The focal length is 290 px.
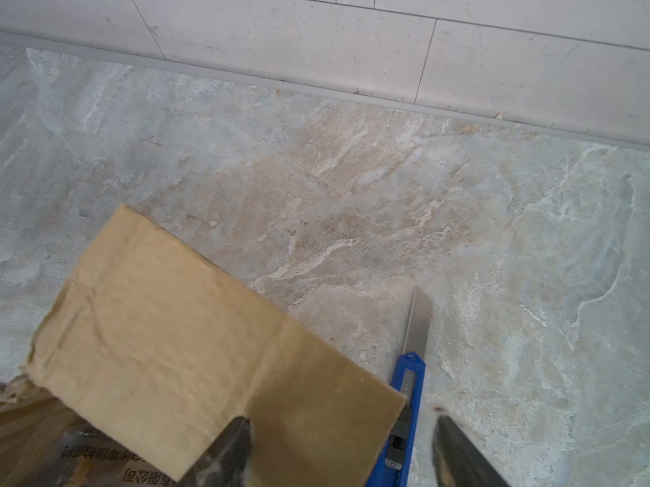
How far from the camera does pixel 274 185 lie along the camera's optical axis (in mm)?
320

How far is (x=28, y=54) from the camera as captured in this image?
16.14 inches

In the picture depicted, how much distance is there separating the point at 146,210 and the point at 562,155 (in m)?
0.45

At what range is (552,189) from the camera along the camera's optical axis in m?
0.30

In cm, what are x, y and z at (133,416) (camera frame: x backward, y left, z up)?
(-9.2, 6.1, -5.2)

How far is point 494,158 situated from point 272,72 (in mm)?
283

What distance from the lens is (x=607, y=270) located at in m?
0.27

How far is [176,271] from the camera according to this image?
9.9cm

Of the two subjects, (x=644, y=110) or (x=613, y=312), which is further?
(x=644, y=110)

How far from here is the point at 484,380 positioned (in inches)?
9.46

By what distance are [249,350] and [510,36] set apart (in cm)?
34.7

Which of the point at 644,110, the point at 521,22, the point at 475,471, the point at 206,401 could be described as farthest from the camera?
the point at 644,110

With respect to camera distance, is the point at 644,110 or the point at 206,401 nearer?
the point at 206,401

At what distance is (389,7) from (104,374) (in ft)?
1.13

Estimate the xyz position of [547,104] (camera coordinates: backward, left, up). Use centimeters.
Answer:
(-32.5, -24.4, 14.2)

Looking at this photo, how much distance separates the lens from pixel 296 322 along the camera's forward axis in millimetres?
98

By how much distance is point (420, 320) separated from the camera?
25.7 centimetres

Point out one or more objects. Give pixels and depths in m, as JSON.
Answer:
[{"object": "blue knife", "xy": [410, 383], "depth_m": 0.237}]
